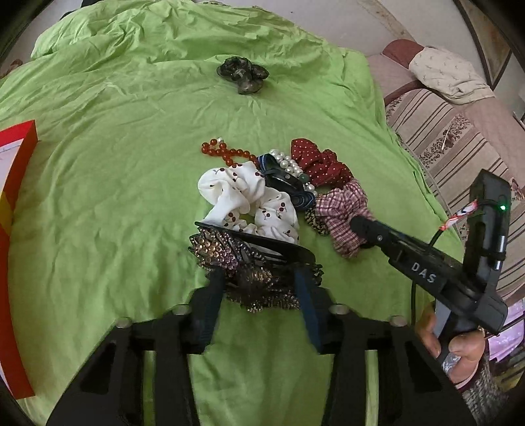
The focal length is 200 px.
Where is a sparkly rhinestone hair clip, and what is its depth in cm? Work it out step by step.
Position in the image: (258, 265)
Edges: (244, 306), (260, 236)
Span in pixels = √((260 - 244)² + (306 - 236)²) = 72 px
Real span ≈ 4.4 cm
Depth = focal length × real span / span in pixels = 200 × 4.4 / 72 = 12.2 cm
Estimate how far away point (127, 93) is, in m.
0.20
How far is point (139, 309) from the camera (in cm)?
9.9
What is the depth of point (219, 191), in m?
0.14
